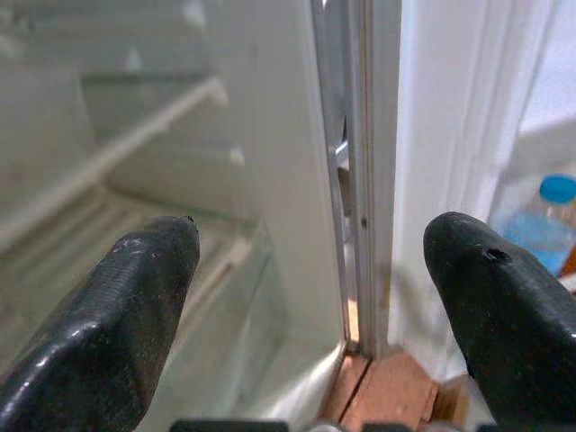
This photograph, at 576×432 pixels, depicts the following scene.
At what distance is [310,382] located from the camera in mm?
493

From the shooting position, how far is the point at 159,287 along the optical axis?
0.075 m

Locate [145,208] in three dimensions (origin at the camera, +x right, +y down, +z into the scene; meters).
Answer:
(-0.169, -0.008, 0.433)

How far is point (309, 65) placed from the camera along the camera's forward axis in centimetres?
26.0

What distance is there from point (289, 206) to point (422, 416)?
0.351m

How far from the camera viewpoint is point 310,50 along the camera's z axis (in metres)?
0.253

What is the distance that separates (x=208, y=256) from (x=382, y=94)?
0.220 m

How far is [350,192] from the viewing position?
325 millimetres

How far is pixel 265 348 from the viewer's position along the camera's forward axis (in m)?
0.476

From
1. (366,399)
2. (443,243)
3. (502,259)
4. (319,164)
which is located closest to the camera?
(502,259)

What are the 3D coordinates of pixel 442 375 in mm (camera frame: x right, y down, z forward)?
(176, 184, 419)

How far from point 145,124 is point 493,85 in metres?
0.290

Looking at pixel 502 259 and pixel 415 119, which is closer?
pixel 502 259

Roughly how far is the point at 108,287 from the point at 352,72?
0.764 ft

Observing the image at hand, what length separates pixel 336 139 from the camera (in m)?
0.294

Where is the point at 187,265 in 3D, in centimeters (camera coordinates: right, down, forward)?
(-2.6, 1.3, 9.4)

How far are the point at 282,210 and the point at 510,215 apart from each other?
236 mm

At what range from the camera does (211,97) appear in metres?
0.308

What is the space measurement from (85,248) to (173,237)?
0.361 metres

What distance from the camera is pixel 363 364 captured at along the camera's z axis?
1.719 feet

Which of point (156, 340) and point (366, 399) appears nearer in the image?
point (156, 340)

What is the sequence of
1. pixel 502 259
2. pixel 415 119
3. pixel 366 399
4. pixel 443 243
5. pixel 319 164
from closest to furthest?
pixel 502 259 → pixel 443 243 → pixel 415 119 → pixel 319 164 → pixel 366 399

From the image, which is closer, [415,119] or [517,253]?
[517,253]
